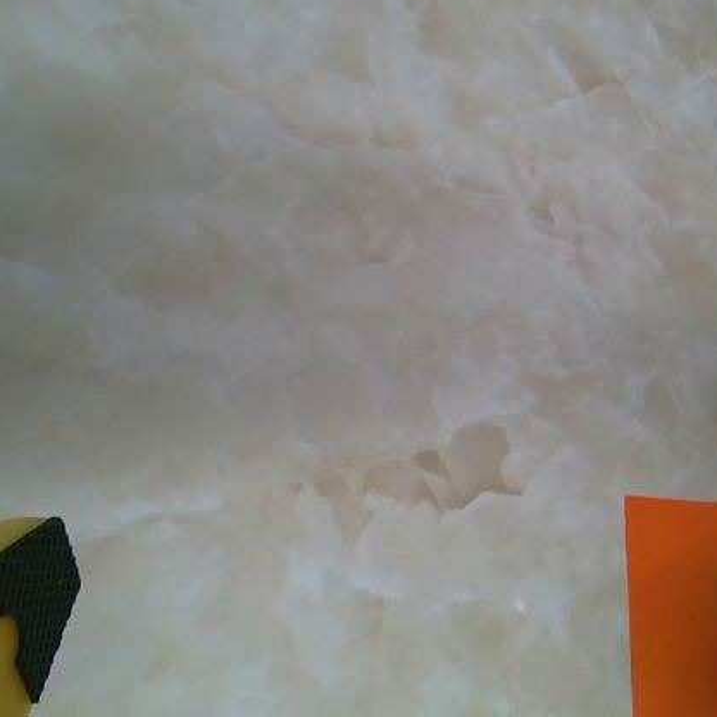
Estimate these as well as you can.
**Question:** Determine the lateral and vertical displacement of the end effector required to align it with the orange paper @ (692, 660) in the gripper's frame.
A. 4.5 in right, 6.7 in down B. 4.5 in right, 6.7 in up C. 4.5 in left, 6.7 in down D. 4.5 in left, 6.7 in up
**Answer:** A.

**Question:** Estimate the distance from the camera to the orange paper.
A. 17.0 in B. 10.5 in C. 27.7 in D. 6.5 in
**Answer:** B.

